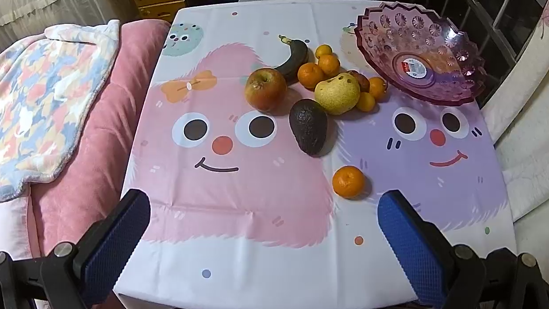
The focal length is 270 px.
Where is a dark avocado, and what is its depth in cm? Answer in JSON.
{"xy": [309, 127], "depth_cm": 38.4}
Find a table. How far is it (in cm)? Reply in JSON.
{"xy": [262, 284], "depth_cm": 31.0}
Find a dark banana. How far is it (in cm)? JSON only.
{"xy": [294, 61], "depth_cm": 48.2}
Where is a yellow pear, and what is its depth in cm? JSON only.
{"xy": [338, 93], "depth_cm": 39.5}
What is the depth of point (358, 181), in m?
0.346
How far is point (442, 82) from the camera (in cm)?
45.2
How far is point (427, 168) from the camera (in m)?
0.371
